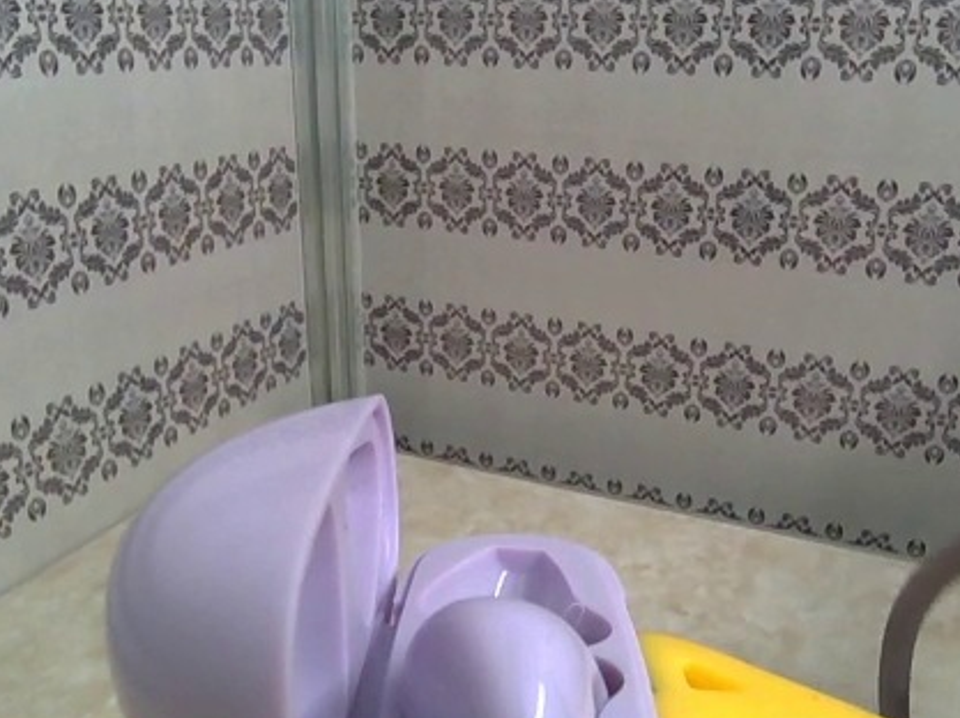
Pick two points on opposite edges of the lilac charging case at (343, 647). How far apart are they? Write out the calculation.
Actual size ≈ 4.2 cm
Edges: (109, 647), (638, 647)
Apparent size = 638 − 109 = 529 px
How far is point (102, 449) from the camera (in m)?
0.611
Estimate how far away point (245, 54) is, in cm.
68.5
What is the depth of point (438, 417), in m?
0.821
